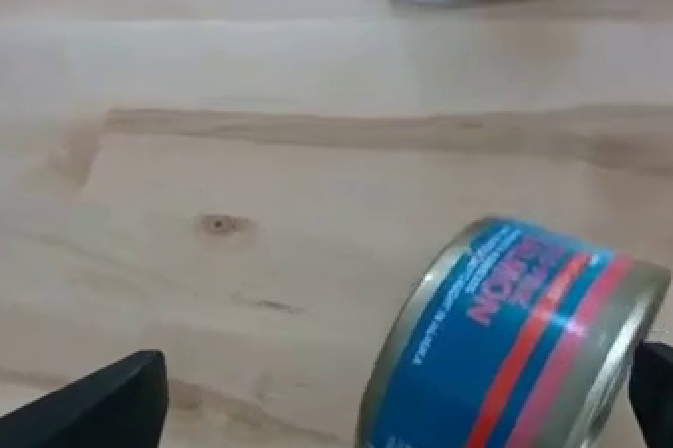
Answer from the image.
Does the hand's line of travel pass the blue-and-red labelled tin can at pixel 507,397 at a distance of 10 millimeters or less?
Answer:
Nope
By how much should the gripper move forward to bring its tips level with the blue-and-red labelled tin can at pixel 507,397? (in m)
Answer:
0.012 meters
